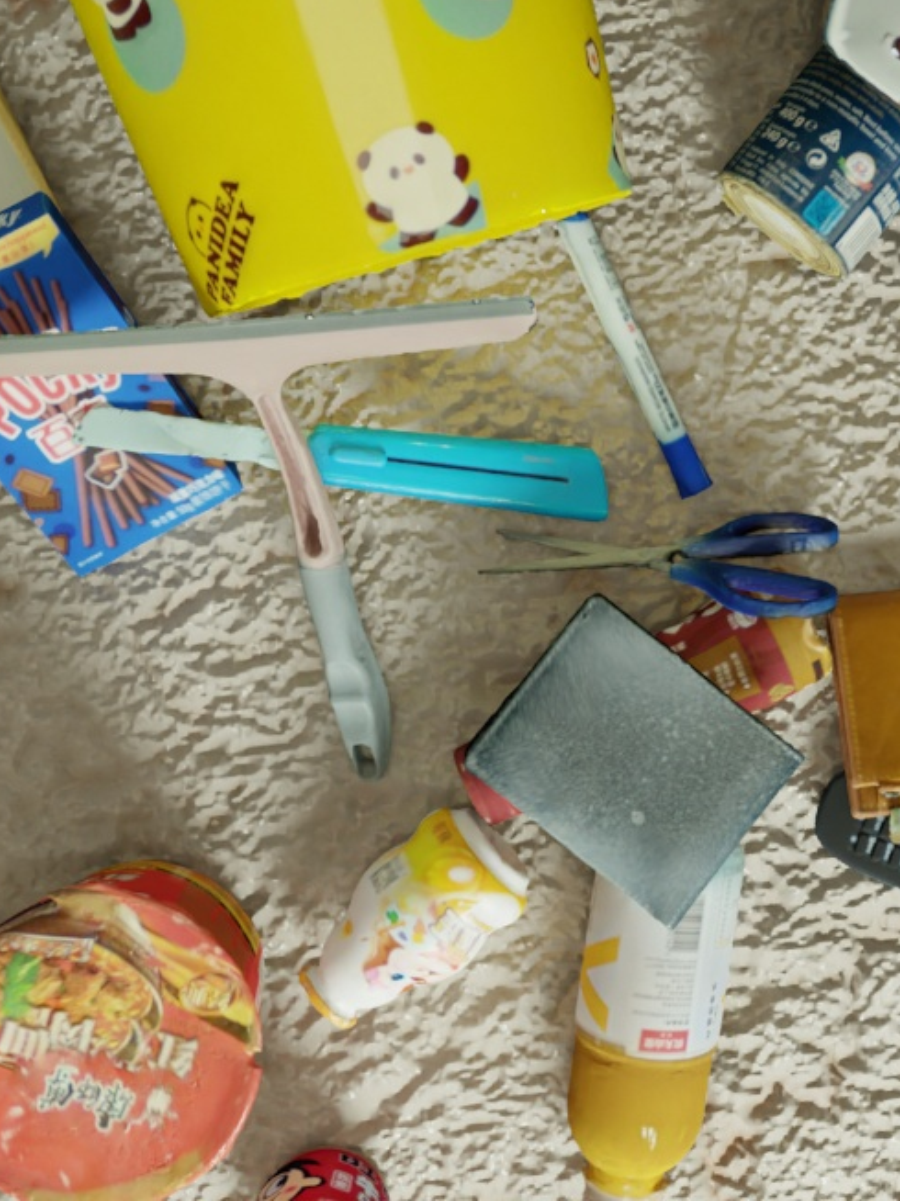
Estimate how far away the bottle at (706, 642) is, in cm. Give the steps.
Opposite edges: (461, 778), (821, 620)
True size ≈ 18.1 cm
Size in the image = √((821 - 461)² + (778 - 620)²) = 393 px
Focal length ≈ 1690 px
Distance from the camera = focal length · true size / size in the image = 1690 · 18.1 / 393 = 77.8 cm
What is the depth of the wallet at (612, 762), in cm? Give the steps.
Opposite edges: (524, 676), (739, 848)
True size ≈ 12.0 cm
Size in the image = √((739 - 524)² + (848 - 676)²) = 275 px
Distance from the camera = focal length · true size / size in the image = 1690 · 12.0 / 275 = 73.7 cm
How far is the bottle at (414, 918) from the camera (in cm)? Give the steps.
Opposite edges: (313, 1006), (502, 843)
True size ≈ 11.4 cm
Size in the image = √((502 - 313)² + (1006 - 843)²) = 250 px
Distance from the camera = focal length · true size / size in the image = 1690 · 11.4 / 250 = 77.1 cm
